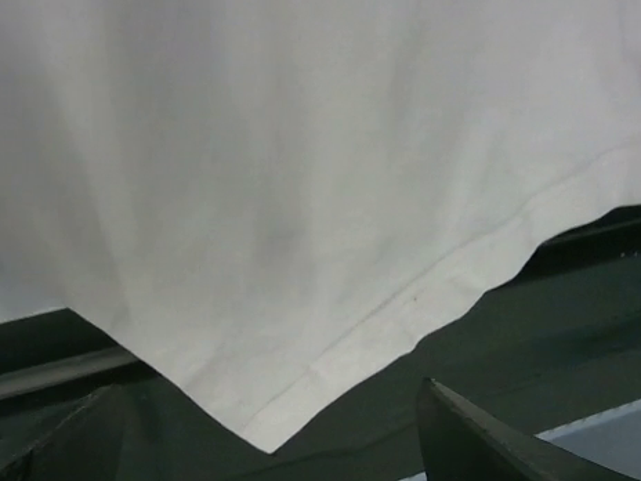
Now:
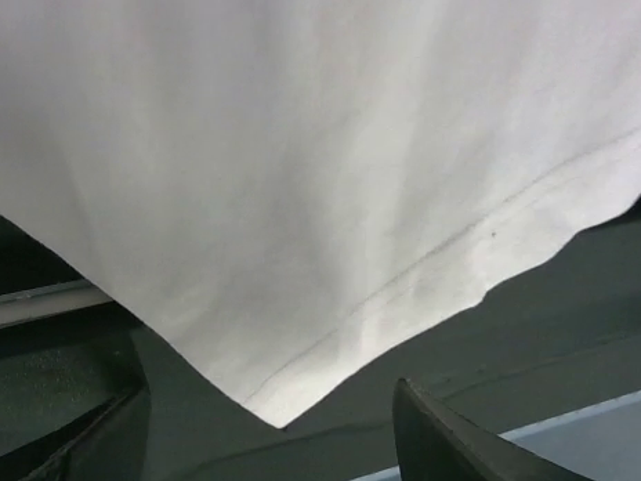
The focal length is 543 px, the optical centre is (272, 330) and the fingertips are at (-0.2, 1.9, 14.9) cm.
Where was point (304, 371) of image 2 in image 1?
[283, 407]
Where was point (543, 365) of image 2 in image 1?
[487, 397]
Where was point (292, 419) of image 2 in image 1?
[278, 446]
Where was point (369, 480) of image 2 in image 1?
out of view
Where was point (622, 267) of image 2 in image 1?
[534, 315]
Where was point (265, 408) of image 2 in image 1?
[256, 437]
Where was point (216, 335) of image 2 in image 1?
[213, 381]
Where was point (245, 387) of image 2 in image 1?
[238, 420]
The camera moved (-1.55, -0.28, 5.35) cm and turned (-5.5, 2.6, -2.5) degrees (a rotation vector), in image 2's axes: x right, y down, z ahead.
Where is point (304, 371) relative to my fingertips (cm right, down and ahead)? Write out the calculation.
Match in image 1: (283, 407)
Lens distortion: small
Without the rotation = (283, 407) rotated by (5.5, -2.6, 2.5) degrees = (256, 354)
Shift in x = 256 − 304 = -48 px
Pixels from centre = 256 − 272 = -16 px
Depth = (focal length × move right − pixels from centre × move ahead) ÷ shift = (543 × (-1.55) − (-16) × 5.35) ÷ (-48) = (-841.65 − (-85.6)) ÷ (-48) = -756.05 ÷ (-48) = 15.8 cm
Right of the camera = (x − centre x) × depth ÷ focal length = (304 − 272) × 15.8 ÷ 543 = 0.9 cm
Down from the camera = (y − centre y) × depth ÷ focal length = (371 − 330) × 15.8 ÷ 543 = 1.2 cm
Offset = (right, down, depth) − fingertips = (0.9, 1.2, 15.8) − (-0.2, 1.9, 14.9) = (1.1, -0.7, 0.9) cm
If I closed now, would that point be between the fingertips? maybe
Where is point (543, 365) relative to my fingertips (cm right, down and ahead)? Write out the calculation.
Match in image 1: (487, 397)
Lens distortion: small
Without the rotation = (487, 397) rotated by (5.5, -2.6, 2.5) degrees = (456, 352)
Shift in x = 456 − 543 = -87 px
Pixels from centre = 456 − 272 = 184 px
Depth = (focal length × move right − pixels from centre × move ahead) ÷ shift = (543 × (-1.55) − 184 × 5.35) ÷ (-87) = (-841.65 − 984.4) ÷ (-87) = -1826.05 ÷ (-87) = 21.0 cm
Right of the camera = (x − centre x) × depth ÷ focal length = (543 − 272) × 21.0 ÷ 543 = 10.5 cm
Down from the camera = (y − centre y) × depth ÷ focal length = (365 − 330) × 21.0 ÷ 543 = 1.4 cm
Offset = (right, down, depth) − fingertips = (10.5, 1.4, 21.0) − (-0.2, 1.9, 14.9) = (10.7, -0.5, 6.1) cm
If I closed now, would that point be between the fingertips? no
